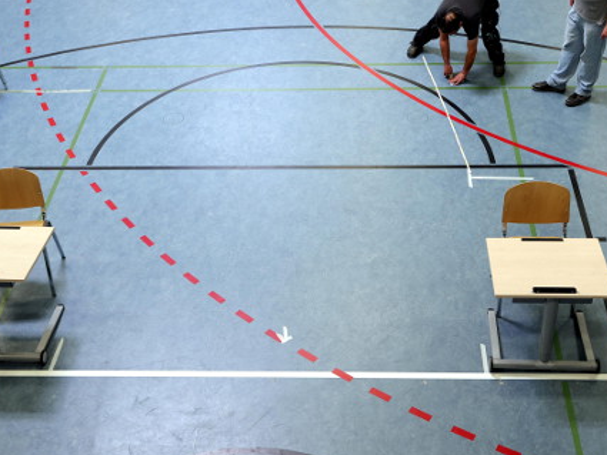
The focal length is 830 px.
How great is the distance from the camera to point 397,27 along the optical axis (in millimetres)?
9238

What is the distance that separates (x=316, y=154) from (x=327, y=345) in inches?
88.4

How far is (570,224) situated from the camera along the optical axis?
6884 mm

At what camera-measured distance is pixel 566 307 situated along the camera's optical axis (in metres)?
6.33

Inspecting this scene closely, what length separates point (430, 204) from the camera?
7.21 meters

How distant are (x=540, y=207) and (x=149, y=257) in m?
3.16

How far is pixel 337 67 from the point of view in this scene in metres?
8.76

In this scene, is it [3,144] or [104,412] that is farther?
[3,144]

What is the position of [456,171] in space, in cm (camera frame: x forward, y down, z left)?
(747, -50, -138)

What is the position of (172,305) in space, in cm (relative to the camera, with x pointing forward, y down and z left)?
(654, 61, 102)

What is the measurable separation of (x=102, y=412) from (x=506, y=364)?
9.31ft

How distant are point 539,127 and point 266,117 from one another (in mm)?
2640

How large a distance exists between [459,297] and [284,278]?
1383 mm

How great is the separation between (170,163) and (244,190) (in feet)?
2.68

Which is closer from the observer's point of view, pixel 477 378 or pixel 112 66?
pixel 477 378

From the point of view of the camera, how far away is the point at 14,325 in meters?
6.46

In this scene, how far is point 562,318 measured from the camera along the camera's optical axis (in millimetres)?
6252

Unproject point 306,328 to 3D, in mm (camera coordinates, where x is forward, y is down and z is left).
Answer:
(6293, 762, -23)

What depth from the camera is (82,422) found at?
5794mm

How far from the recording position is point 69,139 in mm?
8054

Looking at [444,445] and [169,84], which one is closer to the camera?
[444,445]

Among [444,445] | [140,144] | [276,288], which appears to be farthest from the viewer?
[140,144]

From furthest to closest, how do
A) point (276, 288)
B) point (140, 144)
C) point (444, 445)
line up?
1. point (140, 144)
2. point (276, 288)
3. point (444, 445)
